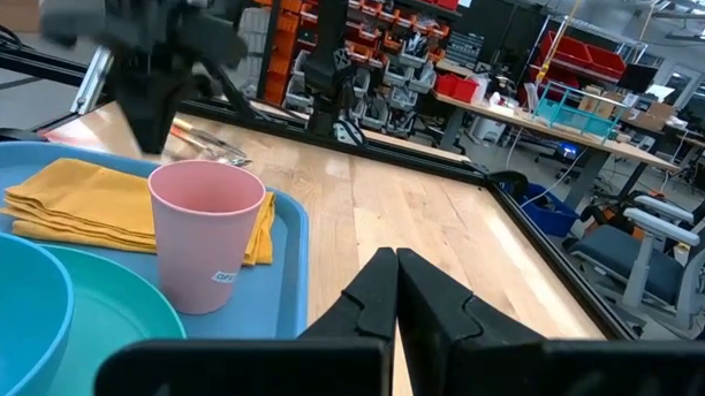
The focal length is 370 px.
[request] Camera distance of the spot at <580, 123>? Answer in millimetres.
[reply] approximately 2490 mm
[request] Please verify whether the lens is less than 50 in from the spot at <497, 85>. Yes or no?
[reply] no
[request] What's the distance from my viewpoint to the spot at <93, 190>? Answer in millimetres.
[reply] approximately 378 mm
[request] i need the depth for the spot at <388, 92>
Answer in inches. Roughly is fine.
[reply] approximately 87 in
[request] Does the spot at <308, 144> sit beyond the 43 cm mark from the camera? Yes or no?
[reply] yes
